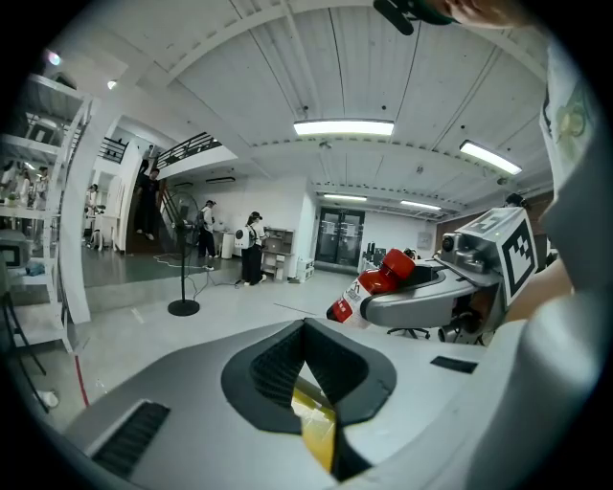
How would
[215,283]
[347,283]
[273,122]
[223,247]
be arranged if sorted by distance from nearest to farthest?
[273,122]
[215,283]
[223,247]
[347,283]

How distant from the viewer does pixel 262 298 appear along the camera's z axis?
2.469 m

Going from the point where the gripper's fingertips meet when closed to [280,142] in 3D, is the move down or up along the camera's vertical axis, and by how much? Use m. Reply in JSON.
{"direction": "up", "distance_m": 2.043}

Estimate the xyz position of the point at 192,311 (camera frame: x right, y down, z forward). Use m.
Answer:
(-1.479, 0.878, 1.463)

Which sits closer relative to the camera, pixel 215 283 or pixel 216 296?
pixel 216 296

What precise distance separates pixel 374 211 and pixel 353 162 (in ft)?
9.659

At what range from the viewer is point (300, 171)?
3.641 meters

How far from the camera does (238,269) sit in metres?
3.131

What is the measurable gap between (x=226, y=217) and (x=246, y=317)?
3491 millimetres

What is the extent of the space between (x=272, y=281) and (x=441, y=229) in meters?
6.577

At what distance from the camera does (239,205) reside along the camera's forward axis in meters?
4.072

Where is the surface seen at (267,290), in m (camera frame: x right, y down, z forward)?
(-0.837, 0.981, 2.864)

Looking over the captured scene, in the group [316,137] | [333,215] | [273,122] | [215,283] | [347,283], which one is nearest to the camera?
[273,122]

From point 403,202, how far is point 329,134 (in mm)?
3097

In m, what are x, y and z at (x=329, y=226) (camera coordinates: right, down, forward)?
(0.813, -0.665, 5.489)

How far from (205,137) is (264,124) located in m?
3.098

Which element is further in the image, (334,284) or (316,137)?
(334,284)

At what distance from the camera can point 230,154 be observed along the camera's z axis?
108.17 inches

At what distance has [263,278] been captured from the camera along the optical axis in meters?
3.396

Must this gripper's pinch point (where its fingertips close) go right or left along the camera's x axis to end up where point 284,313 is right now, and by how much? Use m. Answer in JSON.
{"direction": "left", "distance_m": 0.359}

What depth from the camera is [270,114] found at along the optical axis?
5.709 feet

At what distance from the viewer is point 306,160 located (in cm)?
305.2

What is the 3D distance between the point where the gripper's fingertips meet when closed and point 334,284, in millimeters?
4202

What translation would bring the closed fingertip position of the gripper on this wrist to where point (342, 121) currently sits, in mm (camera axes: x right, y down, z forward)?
(393, -1481, 1244)

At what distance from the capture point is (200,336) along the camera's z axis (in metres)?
1.138

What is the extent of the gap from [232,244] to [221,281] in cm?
143.5
